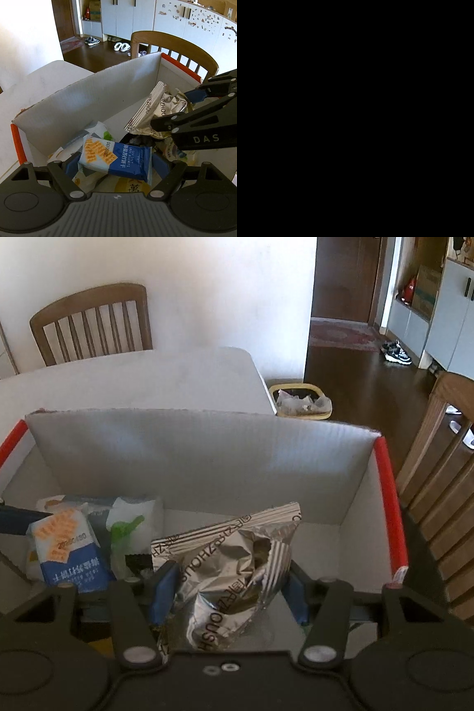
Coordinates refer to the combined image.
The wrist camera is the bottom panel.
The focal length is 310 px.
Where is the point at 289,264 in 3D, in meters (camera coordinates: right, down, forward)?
(0.191, -0.760, 0.898)

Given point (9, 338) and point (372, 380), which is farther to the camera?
point (372, 380)

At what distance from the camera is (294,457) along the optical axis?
20.3cm

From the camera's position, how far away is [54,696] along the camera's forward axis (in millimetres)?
35

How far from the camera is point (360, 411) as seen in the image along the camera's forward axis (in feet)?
5.375

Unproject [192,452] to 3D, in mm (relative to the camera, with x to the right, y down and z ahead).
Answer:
(-32, -15, 215)

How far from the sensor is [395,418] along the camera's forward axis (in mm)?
1621

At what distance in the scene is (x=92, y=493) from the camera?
0.263 m

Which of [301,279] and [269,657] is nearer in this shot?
[269,657]

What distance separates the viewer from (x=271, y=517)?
0.492ft

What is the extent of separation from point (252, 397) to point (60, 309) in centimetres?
94.6

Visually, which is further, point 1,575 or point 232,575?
point 1,575

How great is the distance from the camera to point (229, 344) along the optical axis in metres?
1.145

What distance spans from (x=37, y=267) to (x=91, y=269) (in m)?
0.234

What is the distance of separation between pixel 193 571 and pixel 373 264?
3078 millimetres

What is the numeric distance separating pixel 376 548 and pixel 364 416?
5.397 ft

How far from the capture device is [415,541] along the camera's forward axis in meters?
0.575
